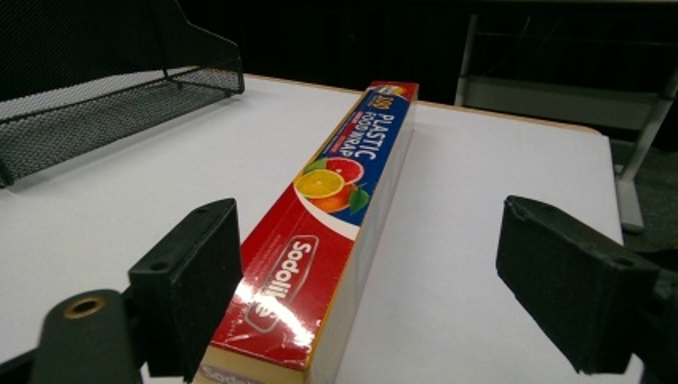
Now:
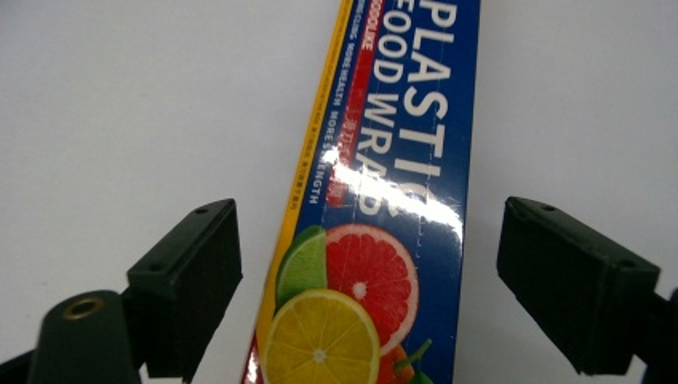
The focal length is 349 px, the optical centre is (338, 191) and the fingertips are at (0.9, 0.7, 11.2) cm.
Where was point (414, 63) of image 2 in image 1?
[373, 126]
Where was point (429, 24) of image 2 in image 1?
[381, 119]
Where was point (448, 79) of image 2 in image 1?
[387, 131]
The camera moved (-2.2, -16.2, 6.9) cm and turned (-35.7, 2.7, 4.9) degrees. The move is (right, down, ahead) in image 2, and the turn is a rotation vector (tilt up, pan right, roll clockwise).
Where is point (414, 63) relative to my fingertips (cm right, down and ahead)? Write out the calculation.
Same point in image 1: (373, 126)
Lens distortion: small
Without the rotation = (373, 126) rotated by (35.7, -2.7, -4.9) degrees = (347, -176)
Parallax in y = -176 − 63 = -239 px
Pixels from centre = -176 − 191 = -367 px
Depth = (focal length × move down − pixels from centre × move ahead) ÷ parallax = (349 × (-16.2) − (-367) × 6.9) ÷ (-239) = (-5653.8 − (-2532.3)) ÷ (-239) = -3121.5 ÷ (-239) = 13.1 cm
Right of the camera = (x − centre x) × depth ÷ focal length = (414 − 338) × 13.1 ÷ 349 = 2.9 cm
Down from the camera = (y − centre y) × depth ÷ focal length = (63 − 191) × 13.1 ÷ 349 = -4.8 cm
Offset = (right, down, depth) − fingertips = (2.9, -4.8, 13.1) − (0.9, 0.7, 11.2) = (2.0, -5.5, 1.9) cm
Is that point where the fingertips would close? no
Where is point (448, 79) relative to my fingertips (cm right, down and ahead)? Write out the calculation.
Same point in image 1: (387, 131)
Lens distortion: small
Without the rotation = (387, 131) rotated by (35.7, -2.7, -4.9) degrees = (367, -168)
Parallax in y = -168 − 79 = -247 px
Pixels from centre = -168 − 191 = -359 px
Depth = (focal length × move down − pixels from centre × move ahead) ÷ parallax = (349 × (-16.2) − (-359) × 6.9) ÷ (-247) = (-5653.8 − (-2477.1)) ÷ (-247) = -3176.7 ÷ (-247) = 12.9 cm
Right of the camera = (x − centre x) × depth ÷ focal length = (448 − 338) × 12.9 ÷ 349 = 4.1 cm
Down from the camera = (y − centre y) × depth ÷ focal length = (79 − 191) × 12.9 ÷ 349 = -4.1 cm
Offset = (right, down, depth) − fingertips = (4.1, -4.1, 12.9) − (0.9, 0.7, 11.2) = (3.2, -4.8, 1.7) cm
Is that point where the fingertips would close? no
